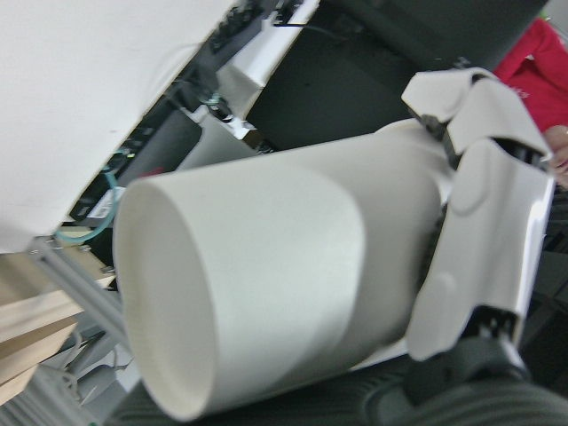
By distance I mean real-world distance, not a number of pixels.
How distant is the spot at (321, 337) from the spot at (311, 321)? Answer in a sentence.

The spot at (311, 321) and the spot at (321, 337) are 0.8 centimeters apart.

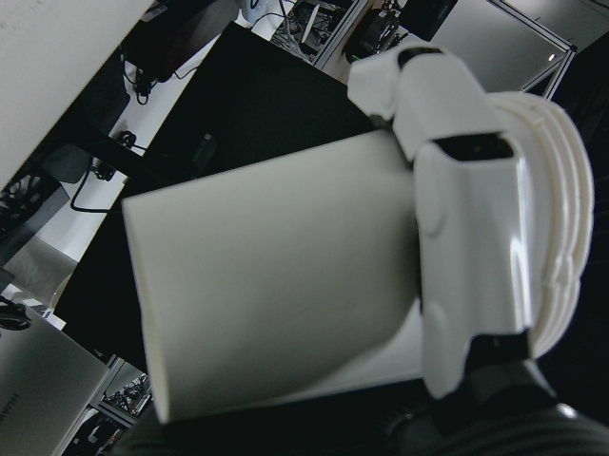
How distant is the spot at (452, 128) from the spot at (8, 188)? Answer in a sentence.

The spot at (8, 188) and the spot at (452, 128) are 64.5 centimeters apart.

